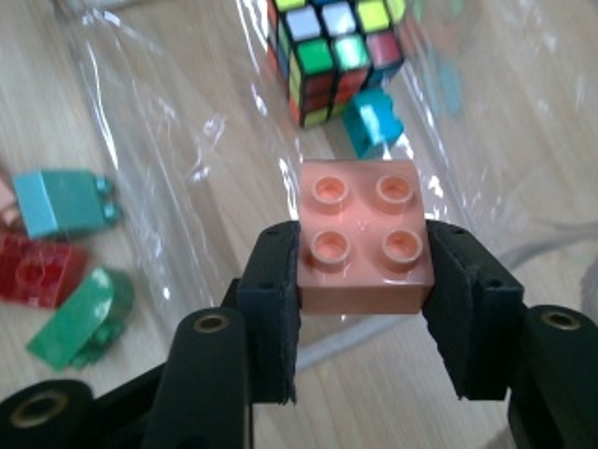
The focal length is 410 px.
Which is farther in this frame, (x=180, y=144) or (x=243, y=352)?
(x=180, y=144)

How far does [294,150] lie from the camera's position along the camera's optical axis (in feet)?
0.821

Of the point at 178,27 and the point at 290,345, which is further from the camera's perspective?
the point at 178,27

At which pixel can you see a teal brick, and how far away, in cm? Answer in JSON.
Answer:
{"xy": [372, 118], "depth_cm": 22.6}

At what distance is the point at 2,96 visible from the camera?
0.240 meters

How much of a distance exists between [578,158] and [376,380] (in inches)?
8.17

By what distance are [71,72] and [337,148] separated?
161 mm

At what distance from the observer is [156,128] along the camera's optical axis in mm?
244

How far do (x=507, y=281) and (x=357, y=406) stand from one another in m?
0.186

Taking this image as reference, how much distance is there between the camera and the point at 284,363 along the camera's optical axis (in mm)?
74

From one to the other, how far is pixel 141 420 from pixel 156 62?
23.5 cm

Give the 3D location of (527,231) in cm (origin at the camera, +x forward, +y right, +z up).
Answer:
(25.8, 15.2, -0.4)

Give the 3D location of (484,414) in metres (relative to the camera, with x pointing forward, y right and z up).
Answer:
(0.235, 0.112, -0.114)

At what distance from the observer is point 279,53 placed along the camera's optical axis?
22.6cm

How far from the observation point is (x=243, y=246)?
23.8 centimetres

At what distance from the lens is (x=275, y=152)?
249 mm

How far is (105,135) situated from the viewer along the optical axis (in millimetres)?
241

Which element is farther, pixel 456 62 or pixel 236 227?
pixel 456 62

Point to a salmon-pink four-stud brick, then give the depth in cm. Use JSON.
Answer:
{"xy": [361, 234], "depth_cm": 9.8}
